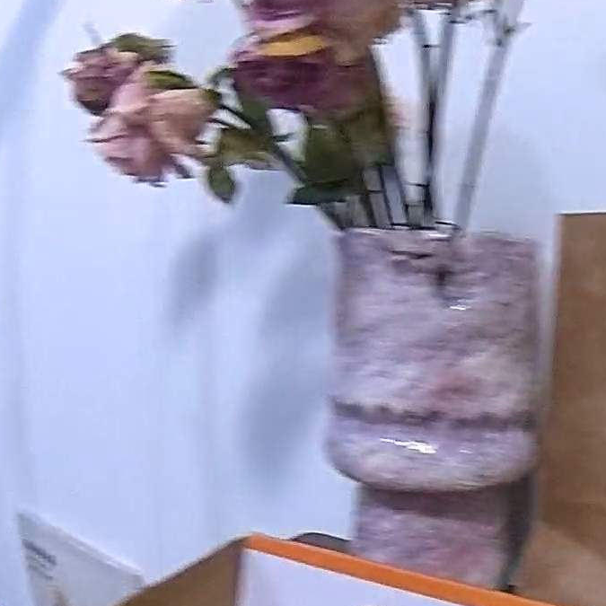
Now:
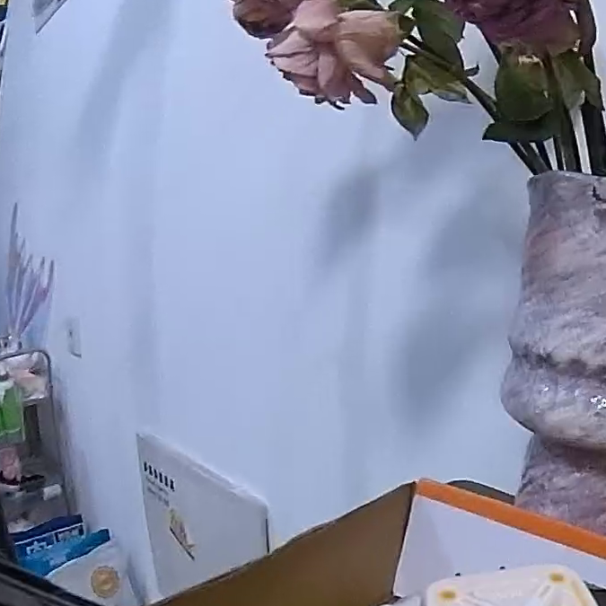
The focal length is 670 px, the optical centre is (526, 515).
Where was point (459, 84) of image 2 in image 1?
[266, 153]
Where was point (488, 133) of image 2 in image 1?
[295, 197]
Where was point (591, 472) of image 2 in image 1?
[411, 513]
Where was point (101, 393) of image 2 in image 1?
out of view
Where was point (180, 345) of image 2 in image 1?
[50, 419]
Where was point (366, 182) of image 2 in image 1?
[207, 248]
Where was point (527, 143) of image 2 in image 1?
[331, 203]
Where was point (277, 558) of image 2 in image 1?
out of view
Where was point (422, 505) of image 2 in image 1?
[253, 558]
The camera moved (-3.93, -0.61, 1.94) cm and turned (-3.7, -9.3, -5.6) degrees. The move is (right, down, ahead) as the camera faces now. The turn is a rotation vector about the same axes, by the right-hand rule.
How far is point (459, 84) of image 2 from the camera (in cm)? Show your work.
In image 1: (266, 153)
Lens distortion: too large to triangulate
Estimated depth ≈ 32.8 cm
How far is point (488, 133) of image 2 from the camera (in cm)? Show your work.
In image 1: (295, 197)
Lens distortion: too large to triangulate
Estimated depth ≈ 32.8 cm
